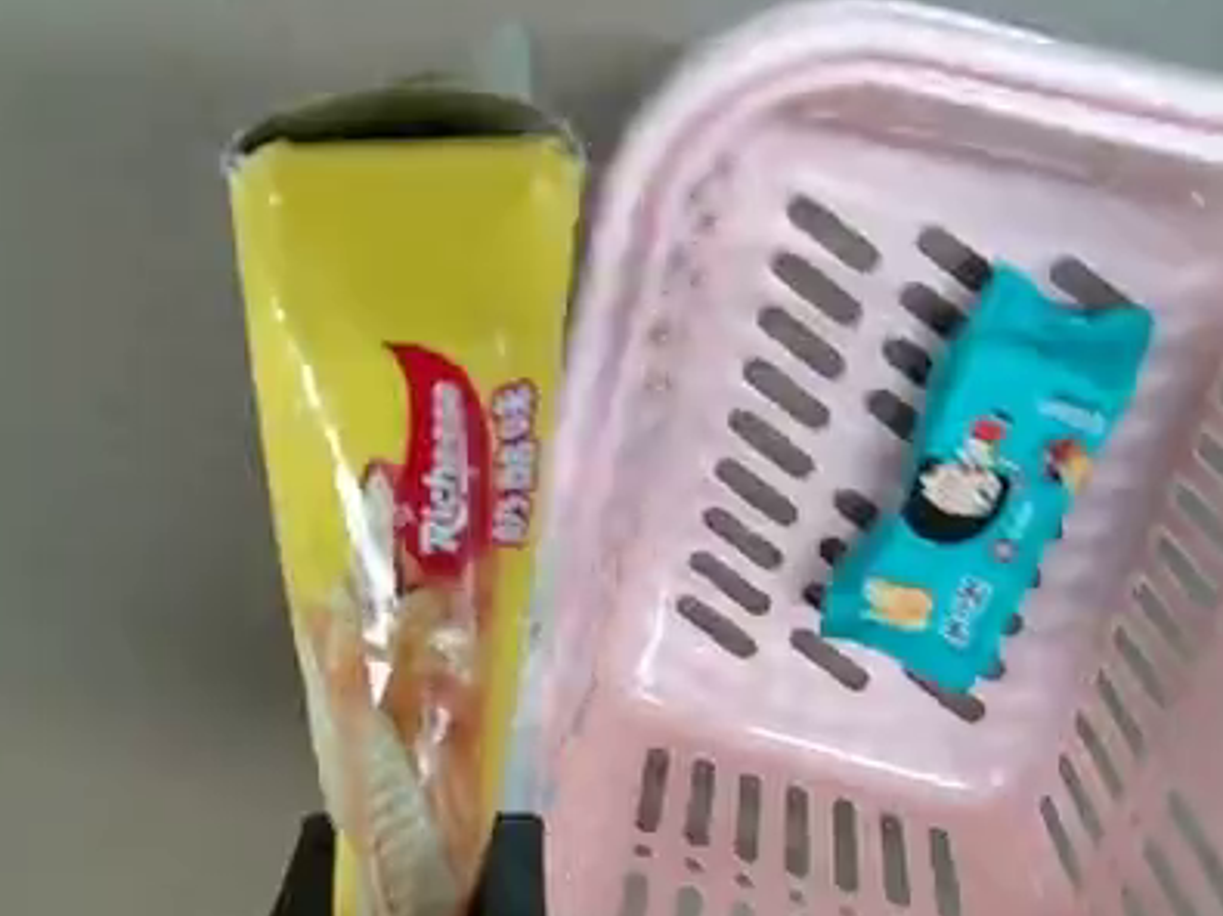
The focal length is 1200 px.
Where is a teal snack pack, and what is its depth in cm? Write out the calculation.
Pixel: (1032, 385)
Edges: (892, 655), (1073, 306)
Size in the image = sqrt((1073 - 892)^2 + (655 - 306)^2) = 393 px
Real size ≈ 12.0 cm
Depth = focal length * real size / size in the image = 1200 * 12.0 / 393 = 36.6 cm
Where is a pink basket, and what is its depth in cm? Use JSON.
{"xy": [1106, 880], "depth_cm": 35.2}
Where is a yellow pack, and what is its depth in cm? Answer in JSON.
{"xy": [400, 215], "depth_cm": 11.5}
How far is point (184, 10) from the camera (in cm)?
40.0
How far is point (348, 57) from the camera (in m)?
0.394
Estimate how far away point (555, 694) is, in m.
0.315
